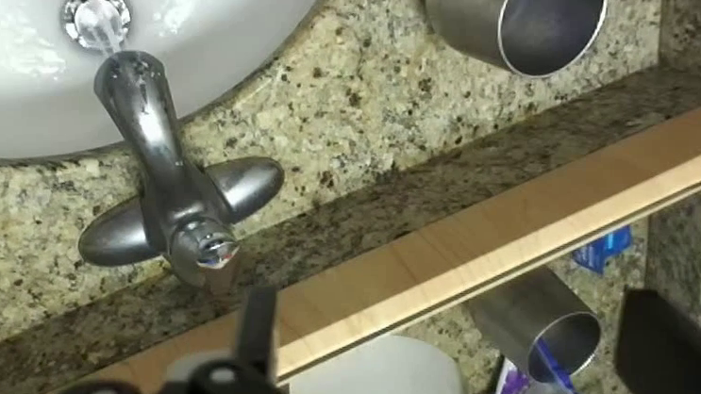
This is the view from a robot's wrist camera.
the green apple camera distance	No green apple visible.
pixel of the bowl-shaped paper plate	Not in view.
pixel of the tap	(160, 147)
